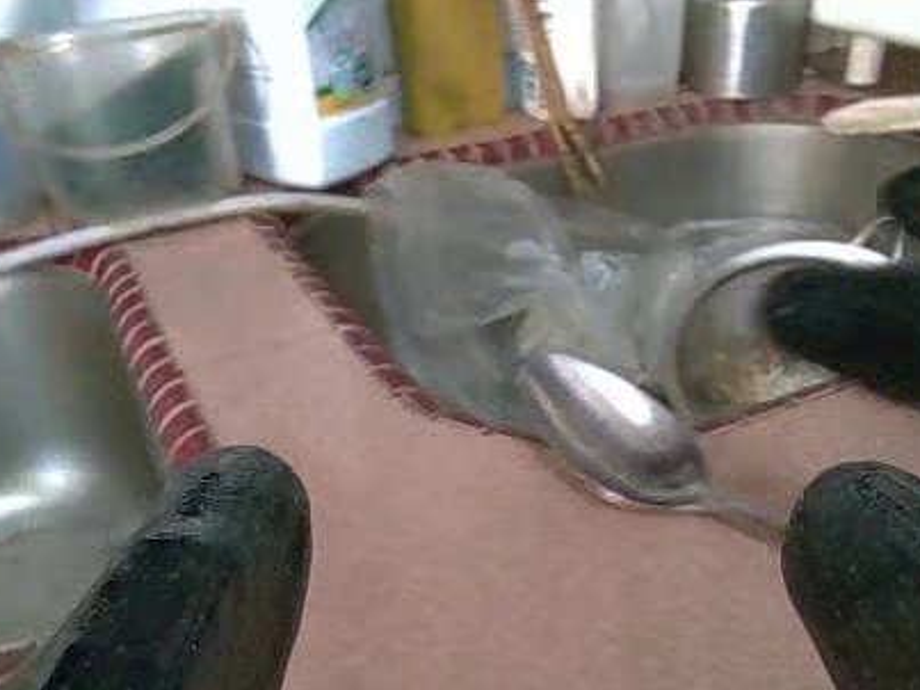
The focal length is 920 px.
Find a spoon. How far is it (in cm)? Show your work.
Position in the image: (624, 442)
Opposite edges: (604, 499), (681, 422)
Apparent span = sqrt((681 - 604)^2 + (499 - 422)^2) = 109 px
True span: about 3.1 cm
Depth = focal length * true span / apparent span = 920 * 3.1 / 109 = 26.2 cm
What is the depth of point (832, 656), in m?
0.093
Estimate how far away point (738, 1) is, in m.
0.622
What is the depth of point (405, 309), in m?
0.520
